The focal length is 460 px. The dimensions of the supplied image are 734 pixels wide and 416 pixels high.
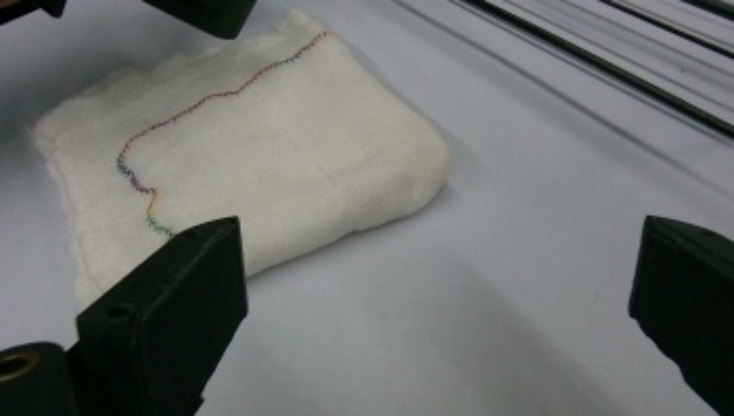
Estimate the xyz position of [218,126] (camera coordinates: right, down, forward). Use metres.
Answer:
(-0.063, -0.035, 0.200)

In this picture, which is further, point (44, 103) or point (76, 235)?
point (44, 103)

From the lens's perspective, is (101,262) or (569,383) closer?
(569,383)

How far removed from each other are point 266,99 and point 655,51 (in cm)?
18.0

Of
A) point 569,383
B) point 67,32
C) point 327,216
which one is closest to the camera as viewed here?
point 569,383

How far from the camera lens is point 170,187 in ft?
0.613

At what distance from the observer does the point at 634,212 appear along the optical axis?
161 mm

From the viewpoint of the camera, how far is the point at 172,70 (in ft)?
0.762

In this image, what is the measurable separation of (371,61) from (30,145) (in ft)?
0.588

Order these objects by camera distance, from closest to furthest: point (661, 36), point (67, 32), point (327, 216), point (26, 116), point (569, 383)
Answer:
point (569, 383) → point (327, 216) → point (661, 36) → point (26, 116) → point (67, 32)

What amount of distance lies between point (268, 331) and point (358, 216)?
52 millimetres

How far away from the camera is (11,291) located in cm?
19.3

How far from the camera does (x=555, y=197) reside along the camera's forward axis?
6.69 inches

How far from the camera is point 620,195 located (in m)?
0.165

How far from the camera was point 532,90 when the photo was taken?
0.661ft

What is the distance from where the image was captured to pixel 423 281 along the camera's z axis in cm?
16.2

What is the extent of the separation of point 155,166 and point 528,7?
0.650ft

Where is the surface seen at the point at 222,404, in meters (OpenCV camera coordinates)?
(-0.047, 0.064, 0.151)

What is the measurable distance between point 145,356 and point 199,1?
0.547ft

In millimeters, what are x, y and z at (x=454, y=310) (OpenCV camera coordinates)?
(30, 35, 154)

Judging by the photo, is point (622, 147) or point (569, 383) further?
point (622, 147)

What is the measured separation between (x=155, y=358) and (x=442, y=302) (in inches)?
4.23

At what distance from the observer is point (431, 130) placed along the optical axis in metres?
0.179
